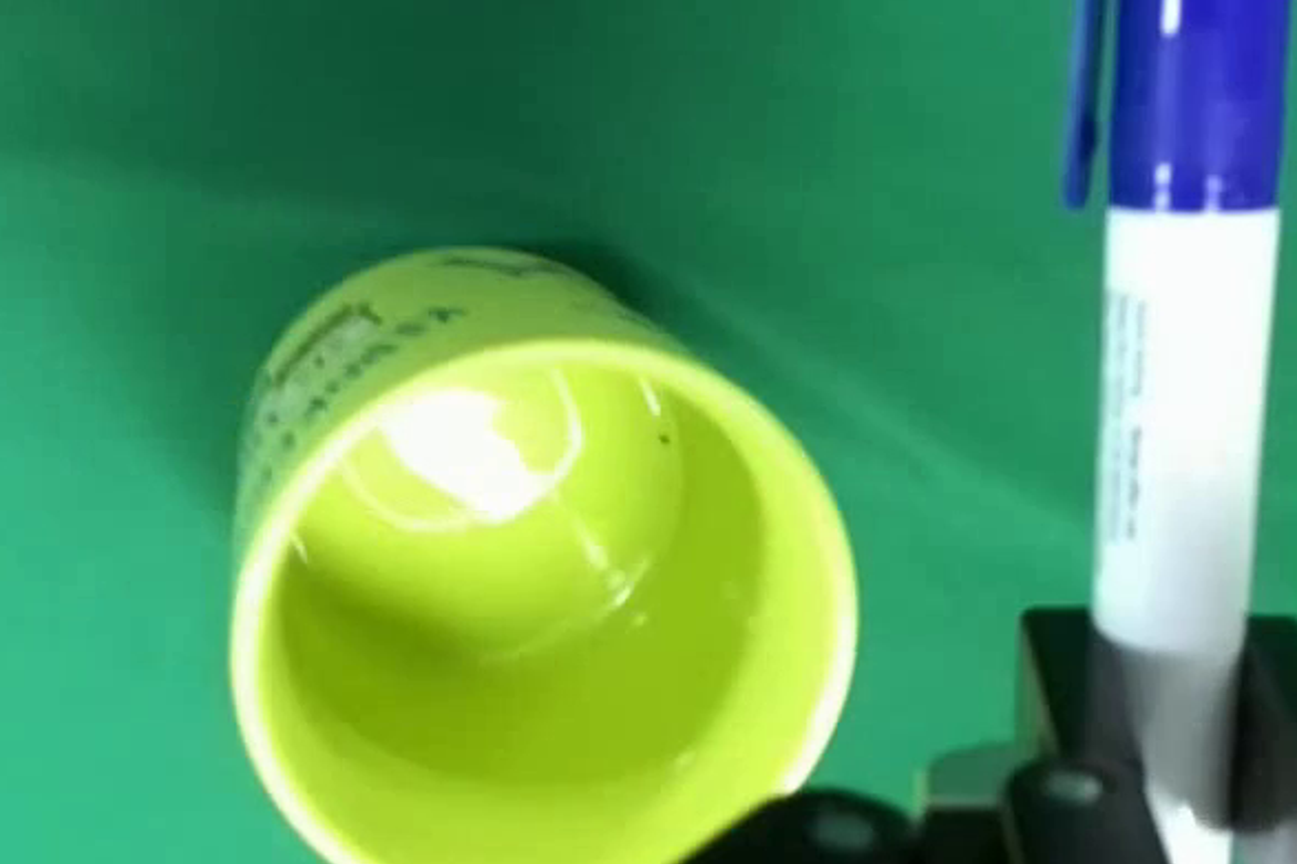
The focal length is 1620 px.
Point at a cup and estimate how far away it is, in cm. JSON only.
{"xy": [544, 557], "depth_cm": 31.1}
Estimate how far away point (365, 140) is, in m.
0.283
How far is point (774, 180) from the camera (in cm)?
31.1
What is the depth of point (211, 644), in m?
0.300
